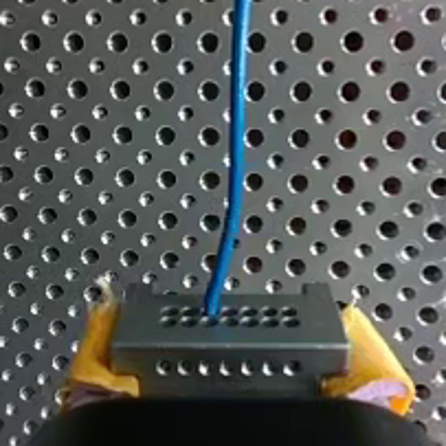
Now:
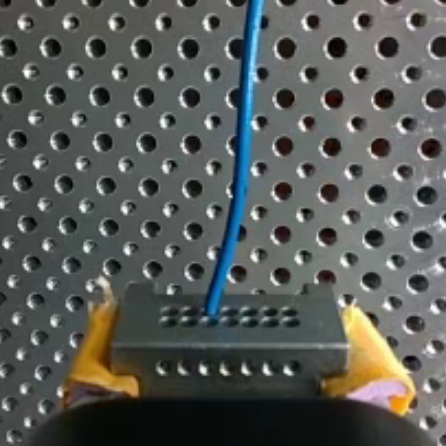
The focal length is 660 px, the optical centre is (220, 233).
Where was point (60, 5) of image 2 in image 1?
[87, 50]
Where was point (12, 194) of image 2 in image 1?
[37, 226]
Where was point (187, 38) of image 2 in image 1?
[207, 81]
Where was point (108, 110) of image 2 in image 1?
[131, 148]
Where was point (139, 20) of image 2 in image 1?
[161, 65]
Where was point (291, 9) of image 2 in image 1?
[306, 56]
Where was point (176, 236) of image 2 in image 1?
[194, 267]
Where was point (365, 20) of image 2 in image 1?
[377, 66]
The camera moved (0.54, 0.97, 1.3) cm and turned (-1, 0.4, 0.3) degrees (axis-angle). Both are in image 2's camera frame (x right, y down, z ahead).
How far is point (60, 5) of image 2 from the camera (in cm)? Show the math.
In image 1: (87, 50)
Lens distortion: small
Corrected for the turn = (87, 50) rotated by (1, -0.4, -0.3) degrees = (81, 38)
Disparity in y = 38 - 5 = 33 px
Pixels from centre = 38 - 233 = -195 px
Depth = (focal length · move down - pixels from centre · move ahead) / disparity = (660 · 0.97 - (-195) · 1.3) / 33 = (640.2 - (-253.5)) / 33 = 893.7 / 33 = 27.1 cm
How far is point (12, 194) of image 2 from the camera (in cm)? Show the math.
In image 1: (37, 226)
Lens distortion: small
Corrected for the turn = (37, 226) rotated by (1, -0.4, -0.3) degrees = (32, 215)
Disparity in y = 215 - 194 = 21 px
Pixels from centre = 215 - 233 = -18 px
Depth = (focal length · move down - pixels from centre · move ahead) / disparity = (660 · 0.97 - (-18) · 1.3) / 21 = (640.2 - (-23.4)) / 21 = 663.6 / 21 = 31.6 cm
